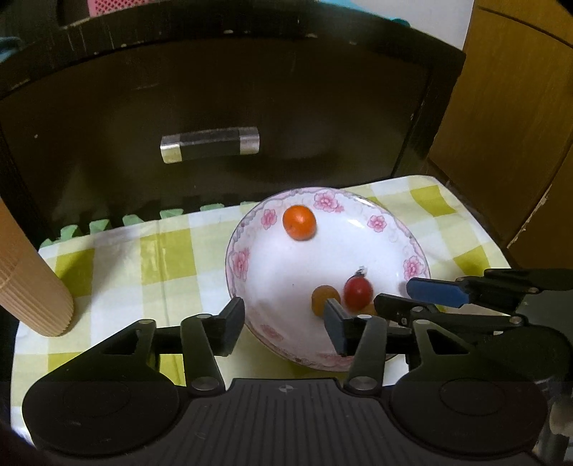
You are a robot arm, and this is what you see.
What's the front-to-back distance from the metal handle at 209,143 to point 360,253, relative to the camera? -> ~4.6 cm
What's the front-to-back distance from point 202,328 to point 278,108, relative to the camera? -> ~13.3 cm
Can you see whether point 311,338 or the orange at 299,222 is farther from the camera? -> the orange at 299,222
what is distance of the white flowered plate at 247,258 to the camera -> ~23.3 cm
